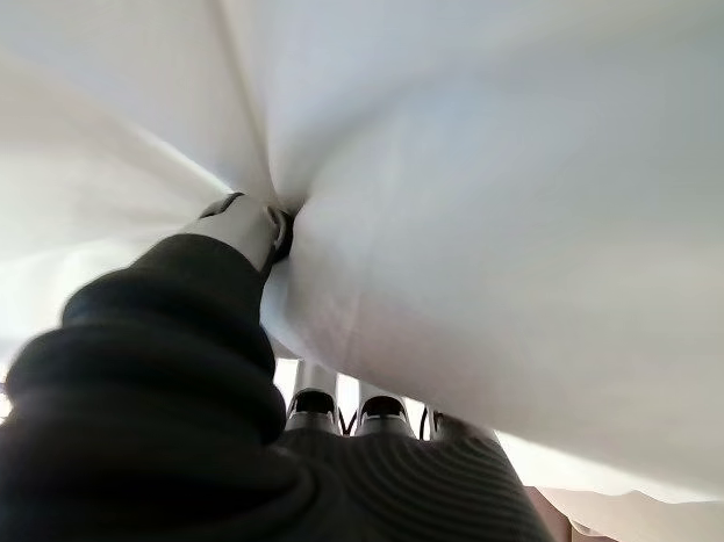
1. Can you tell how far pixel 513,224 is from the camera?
116 mm
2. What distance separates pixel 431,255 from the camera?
115 mm
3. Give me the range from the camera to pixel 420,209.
113 mm
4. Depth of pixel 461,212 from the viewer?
115 mm
